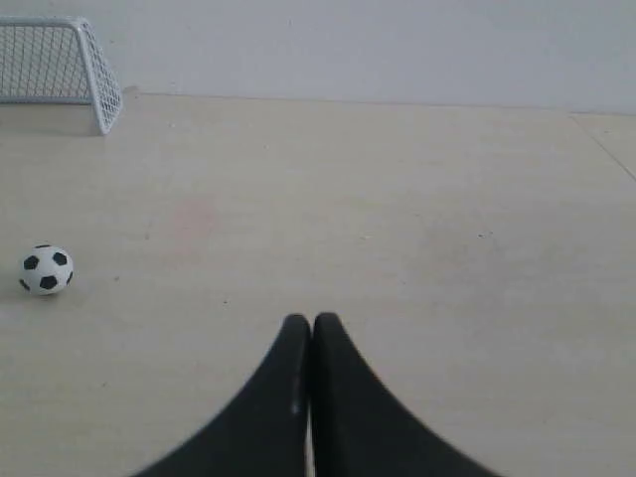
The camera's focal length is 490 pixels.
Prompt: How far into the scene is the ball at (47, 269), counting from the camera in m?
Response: 0.341

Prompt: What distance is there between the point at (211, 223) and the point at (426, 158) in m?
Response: 0.254

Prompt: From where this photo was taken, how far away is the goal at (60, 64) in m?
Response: 0.597

